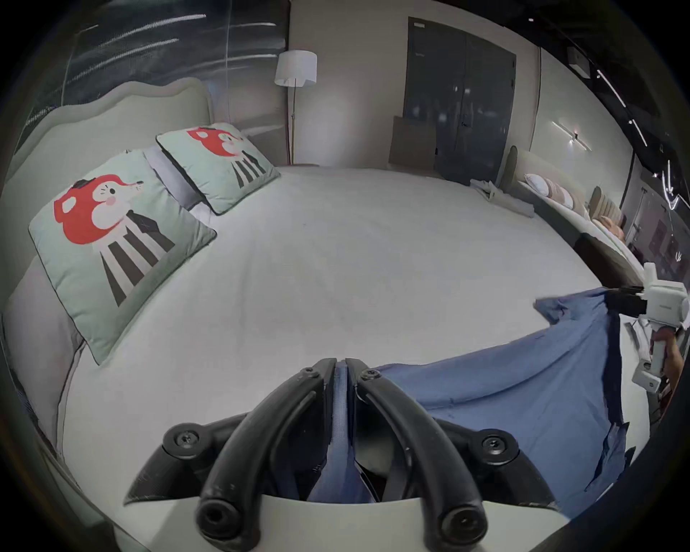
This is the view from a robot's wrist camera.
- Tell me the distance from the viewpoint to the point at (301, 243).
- It's roughly 43.3 centimeters from the lens.
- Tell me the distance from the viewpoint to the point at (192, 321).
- It's roughly 27.0 centimeters from the lens.
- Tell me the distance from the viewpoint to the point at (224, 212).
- It's roughly 56.2 centimeters from the lens.
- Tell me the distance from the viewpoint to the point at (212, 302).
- It's roughly 30.3 centimeters from the lens.
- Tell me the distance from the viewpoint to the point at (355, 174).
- It's roughly 88.3 centimeters from the lens.
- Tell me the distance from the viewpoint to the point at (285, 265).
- It's roughly 37.9 centimeters from the lens.
